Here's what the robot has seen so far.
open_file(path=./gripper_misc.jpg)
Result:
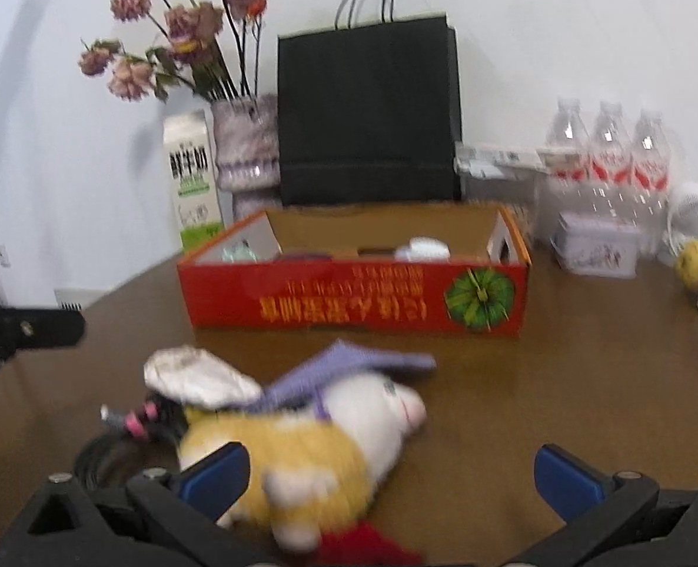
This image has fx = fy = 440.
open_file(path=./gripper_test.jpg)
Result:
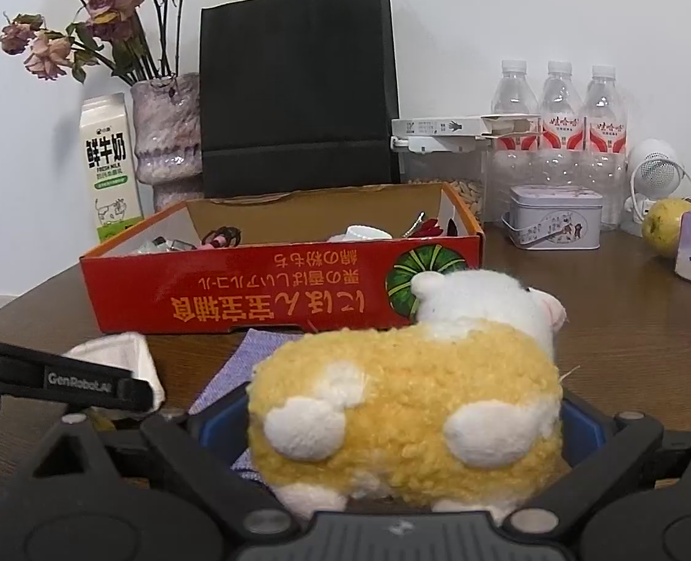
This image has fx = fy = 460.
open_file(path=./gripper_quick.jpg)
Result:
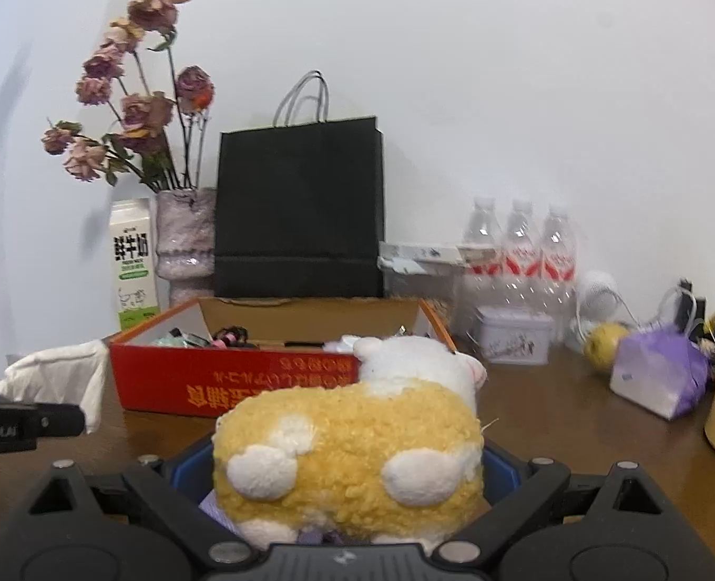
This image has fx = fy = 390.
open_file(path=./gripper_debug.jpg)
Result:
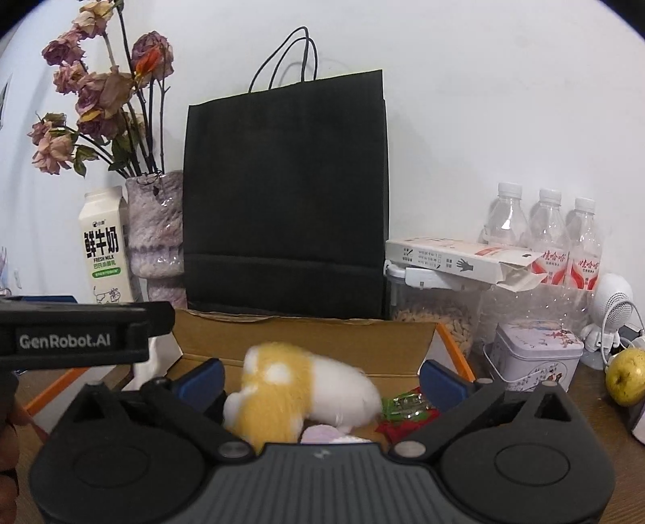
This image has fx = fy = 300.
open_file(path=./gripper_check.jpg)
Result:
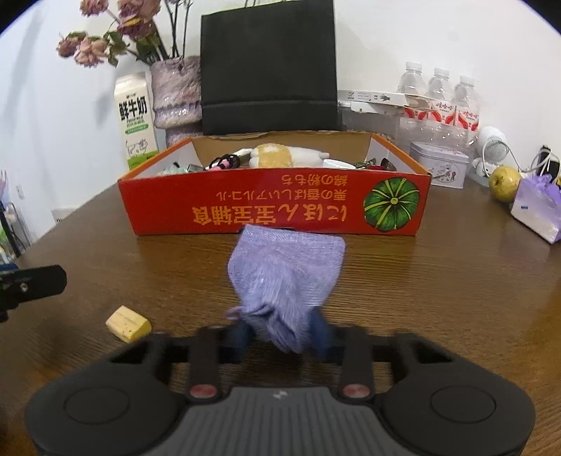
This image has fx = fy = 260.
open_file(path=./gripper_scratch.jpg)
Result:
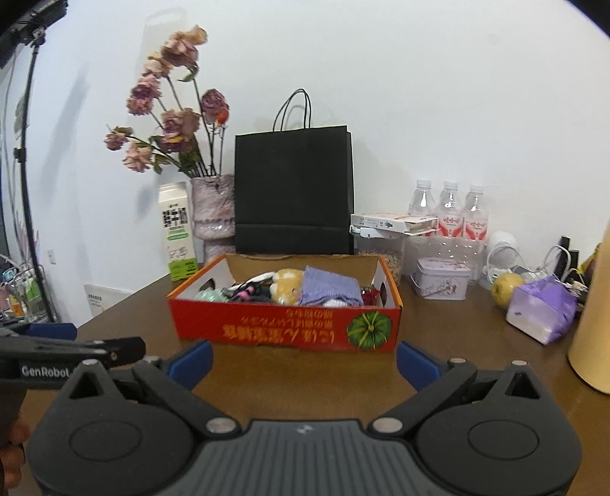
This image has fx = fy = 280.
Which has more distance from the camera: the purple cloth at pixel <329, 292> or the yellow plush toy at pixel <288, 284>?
The yellow plush toy.
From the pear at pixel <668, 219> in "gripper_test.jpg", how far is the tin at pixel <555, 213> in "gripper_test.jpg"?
5.1 inches.
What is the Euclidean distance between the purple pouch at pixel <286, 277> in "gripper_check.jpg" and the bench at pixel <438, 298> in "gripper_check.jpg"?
5.3 inches.
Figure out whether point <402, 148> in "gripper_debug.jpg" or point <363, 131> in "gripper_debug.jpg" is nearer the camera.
Point <363, 131> in "gripper_debug.jpg".
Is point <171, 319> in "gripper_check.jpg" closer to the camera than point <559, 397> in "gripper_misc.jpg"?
Yes.
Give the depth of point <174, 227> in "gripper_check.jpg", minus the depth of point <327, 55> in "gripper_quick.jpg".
-13.3 inches.
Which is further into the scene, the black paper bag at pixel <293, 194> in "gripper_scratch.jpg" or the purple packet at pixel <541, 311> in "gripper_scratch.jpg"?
The black paper bag.
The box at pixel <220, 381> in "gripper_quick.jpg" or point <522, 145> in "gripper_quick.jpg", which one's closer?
The box at pixel <220, 381> in "gripper_quick.jpg".
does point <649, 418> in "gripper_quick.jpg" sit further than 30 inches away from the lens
No.
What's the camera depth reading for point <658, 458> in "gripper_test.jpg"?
2.7 inches.
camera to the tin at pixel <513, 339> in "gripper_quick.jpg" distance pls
19.2 inches.
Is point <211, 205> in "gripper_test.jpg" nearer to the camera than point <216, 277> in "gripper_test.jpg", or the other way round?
Point <216, 277> in "gripper_test.jpg".
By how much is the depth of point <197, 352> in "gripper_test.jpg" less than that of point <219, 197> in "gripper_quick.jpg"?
9.4 inches.
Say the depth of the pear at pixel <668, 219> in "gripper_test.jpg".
15.4 inches.
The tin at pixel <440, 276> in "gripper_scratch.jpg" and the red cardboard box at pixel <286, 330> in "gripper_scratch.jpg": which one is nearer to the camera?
The red cardboard box.
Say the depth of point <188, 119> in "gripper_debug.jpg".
12.1 inches.
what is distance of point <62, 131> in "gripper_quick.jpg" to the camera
20.6 inches.
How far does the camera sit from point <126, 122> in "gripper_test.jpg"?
22.1 inches.
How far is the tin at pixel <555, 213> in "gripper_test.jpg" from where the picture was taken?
18.1 inches.
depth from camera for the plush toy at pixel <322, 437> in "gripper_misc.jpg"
7.3 inches.
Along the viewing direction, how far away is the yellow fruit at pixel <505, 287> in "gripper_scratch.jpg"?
16.9 inches.
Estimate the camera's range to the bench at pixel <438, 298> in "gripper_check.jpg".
7.1 inches.
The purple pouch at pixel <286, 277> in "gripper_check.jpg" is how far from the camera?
5.3 inches.
